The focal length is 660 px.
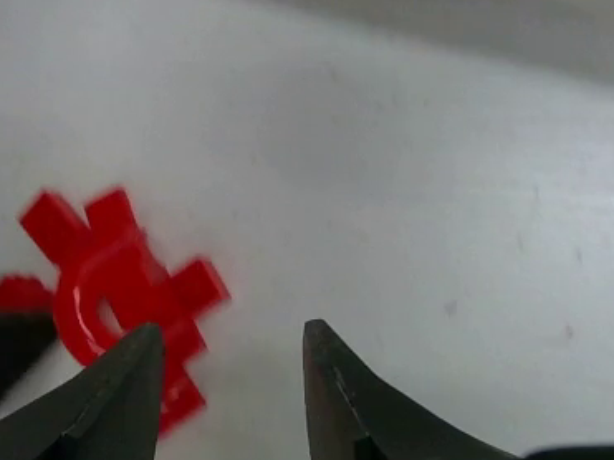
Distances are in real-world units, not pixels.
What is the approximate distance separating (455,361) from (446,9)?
10.9 centimetres

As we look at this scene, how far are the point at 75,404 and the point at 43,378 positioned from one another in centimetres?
15.1

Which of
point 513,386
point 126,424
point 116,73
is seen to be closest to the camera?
point 126,424

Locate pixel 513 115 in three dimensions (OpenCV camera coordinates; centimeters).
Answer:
(6.2, -3.4, 20.2)

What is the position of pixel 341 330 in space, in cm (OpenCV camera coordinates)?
(1.1, 3.1, 20.6)

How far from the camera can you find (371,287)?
0.675ft

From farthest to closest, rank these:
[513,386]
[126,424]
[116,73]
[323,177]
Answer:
[116,73] > [323,177] > [513,386] > [126,424]

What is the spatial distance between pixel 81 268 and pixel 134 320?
0.026 metres

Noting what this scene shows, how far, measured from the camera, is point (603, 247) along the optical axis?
192 millimetres

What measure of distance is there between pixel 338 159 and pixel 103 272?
0.279 ft

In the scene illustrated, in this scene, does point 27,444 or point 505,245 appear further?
point 505,245

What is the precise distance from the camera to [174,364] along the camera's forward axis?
0.210 meters

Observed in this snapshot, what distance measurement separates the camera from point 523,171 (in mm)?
200

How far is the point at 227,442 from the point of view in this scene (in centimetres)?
21.0

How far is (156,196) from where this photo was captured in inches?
8.92

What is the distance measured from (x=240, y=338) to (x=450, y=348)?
66mm

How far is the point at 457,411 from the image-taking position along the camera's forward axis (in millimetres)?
195

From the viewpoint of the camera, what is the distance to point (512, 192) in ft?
0.654

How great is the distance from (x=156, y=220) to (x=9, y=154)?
6.9cm

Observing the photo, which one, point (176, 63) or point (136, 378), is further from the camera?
point (176, 63)

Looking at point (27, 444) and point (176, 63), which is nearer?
point (27, 444)

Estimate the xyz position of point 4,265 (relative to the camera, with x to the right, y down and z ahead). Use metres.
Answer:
(-0.114, 0.013, 0.238)

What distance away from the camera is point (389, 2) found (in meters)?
0.215
